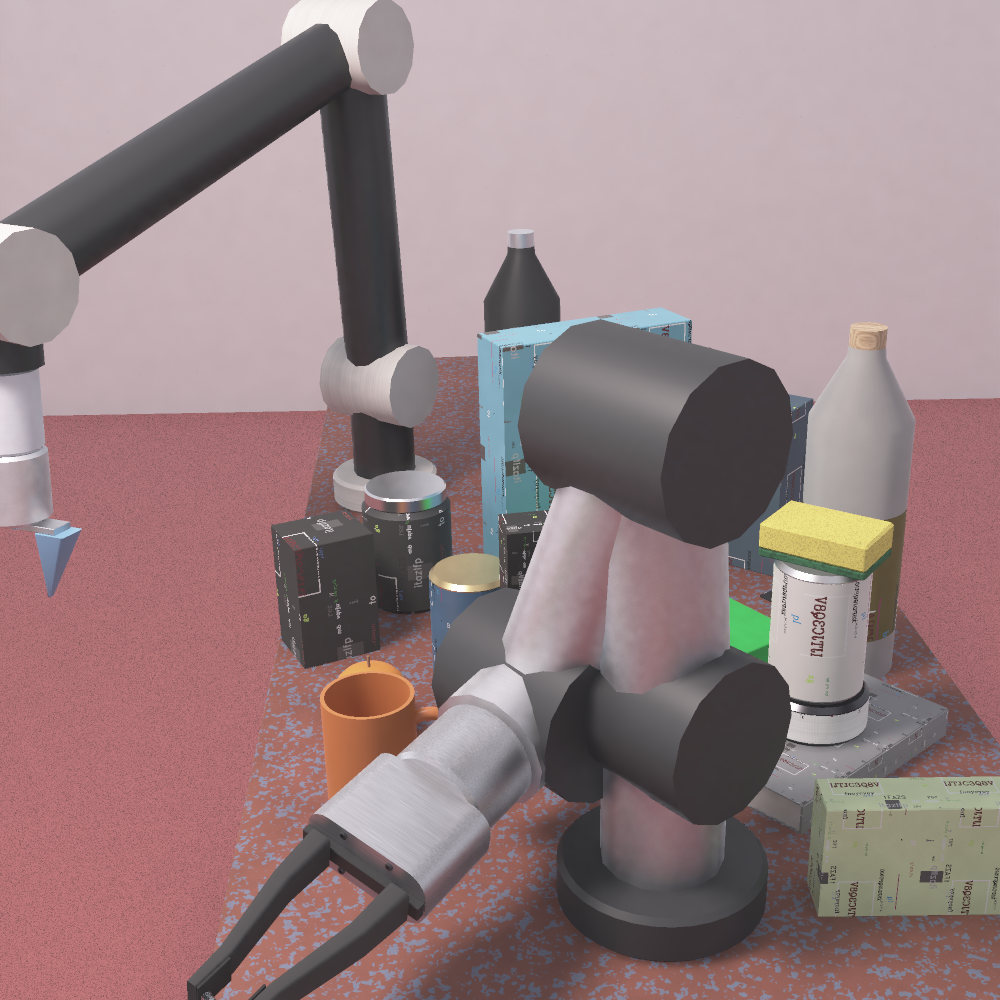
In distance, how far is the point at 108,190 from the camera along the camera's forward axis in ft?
3.78

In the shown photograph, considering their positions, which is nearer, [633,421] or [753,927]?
[633,421]

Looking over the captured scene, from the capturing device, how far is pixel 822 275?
12.760 ft

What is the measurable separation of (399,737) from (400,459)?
25.51 inches

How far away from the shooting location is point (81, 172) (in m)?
1.16

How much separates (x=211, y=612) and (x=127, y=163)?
176.0cm

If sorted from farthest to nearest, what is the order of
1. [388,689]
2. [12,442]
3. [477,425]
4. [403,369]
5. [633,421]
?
[477,425] → [403,369] → [12,442] → [388,689] → [633,421]

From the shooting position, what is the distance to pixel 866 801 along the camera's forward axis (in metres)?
0.88

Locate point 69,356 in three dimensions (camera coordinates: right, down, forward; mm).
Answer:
(-1278, -426, 4005)

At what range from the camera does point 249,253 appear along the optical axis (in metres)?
3.88

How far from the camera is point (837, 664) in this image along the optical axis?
3.362 feet

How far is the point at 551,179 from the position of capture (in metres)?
3.79

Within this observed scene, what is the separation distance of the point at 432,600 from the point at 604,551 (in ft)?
1.28

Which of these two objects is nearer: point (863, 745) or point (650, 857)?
point (650, 857)

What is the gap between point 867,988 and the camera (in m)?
0.84

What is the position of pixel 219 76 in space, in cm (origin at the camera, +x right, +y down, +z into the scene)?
(-76.9, -116.1, 369.9)

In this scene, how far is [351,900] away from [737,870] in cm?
26.5
